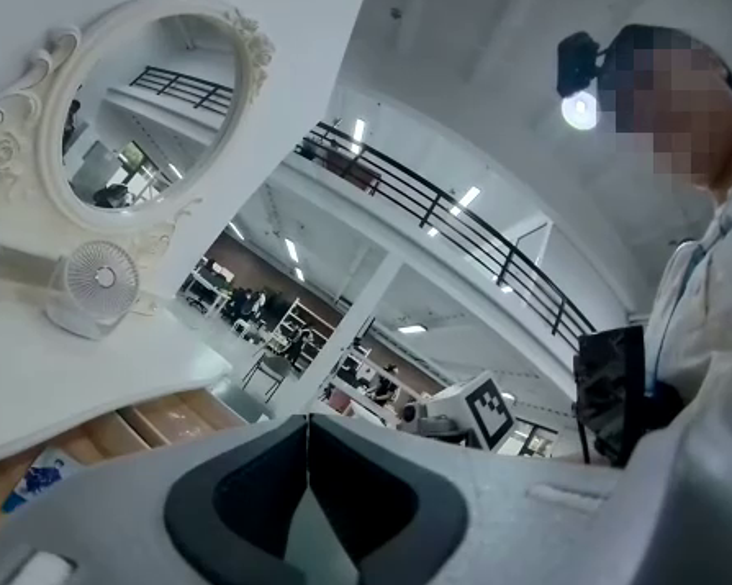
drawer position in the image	103,443
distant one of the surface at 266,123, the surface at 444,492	surface at 266,123
